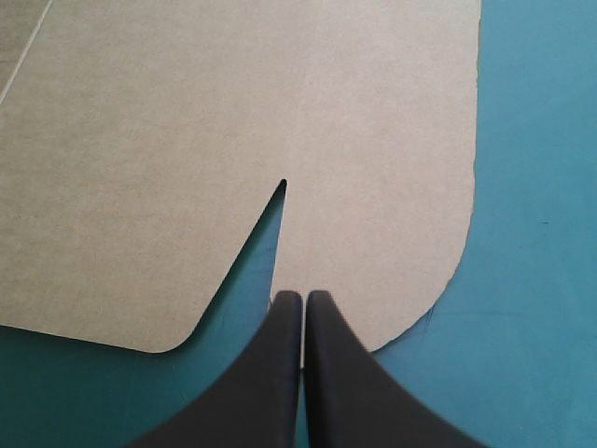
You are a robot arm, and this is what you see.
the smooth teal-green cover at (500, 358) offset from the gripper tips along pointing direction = 0.07 m.
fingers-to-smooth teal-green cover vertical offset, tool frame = Down: 0.07 m.
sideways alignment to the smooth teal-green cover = Right: 0.09 m.
